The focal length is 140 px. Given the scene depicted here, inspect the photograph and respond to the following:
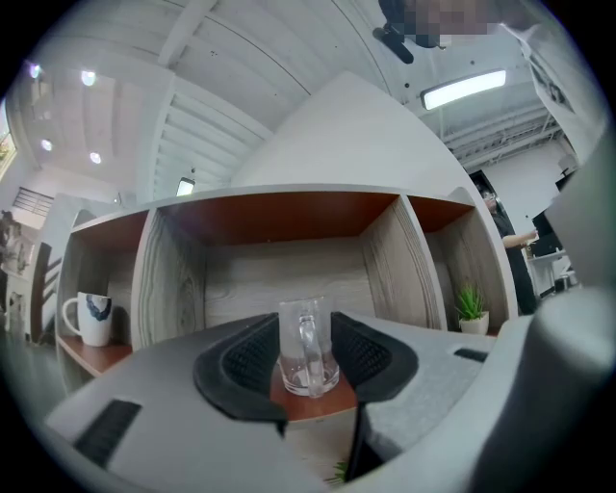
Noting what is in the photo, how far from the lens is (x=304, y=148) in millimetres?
889

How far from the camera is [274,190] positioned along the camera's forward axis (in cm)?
14.4

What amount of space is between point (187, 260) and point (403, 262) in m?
0.297

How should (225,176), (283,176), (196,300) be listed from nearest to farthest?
1. (196,300)
2. (283,176)
3. (225,176)

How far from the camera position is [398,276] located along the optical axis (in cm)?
18.0

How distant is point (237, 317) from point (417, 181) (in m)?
0.632

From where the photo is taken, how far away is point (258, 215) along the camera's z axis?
174 millimetres

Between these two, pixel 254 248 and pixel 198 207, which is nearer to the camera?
pixel 198 207

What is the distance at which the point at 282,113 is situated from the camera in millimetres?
1236

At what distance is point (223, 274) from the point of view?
22.9cm

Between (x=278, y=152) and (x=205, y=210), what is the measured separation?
1.256 metres

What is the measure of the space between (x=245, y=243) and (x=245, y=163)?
196.4 cm

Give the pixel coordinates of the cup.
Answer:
(309, 348)

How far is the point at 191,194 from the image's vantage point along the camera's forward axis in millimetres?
132

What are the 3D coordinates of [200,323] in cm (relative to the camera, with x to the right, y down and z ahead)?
(-16.6, 12.2, 17.9)

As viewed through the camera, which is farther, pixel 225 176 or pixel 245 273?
pixel 225 176

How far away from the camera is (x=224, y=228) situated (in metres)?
0.190

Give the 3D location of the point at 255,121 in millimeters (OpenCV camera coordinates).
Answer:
(-509, -1203, 1128)
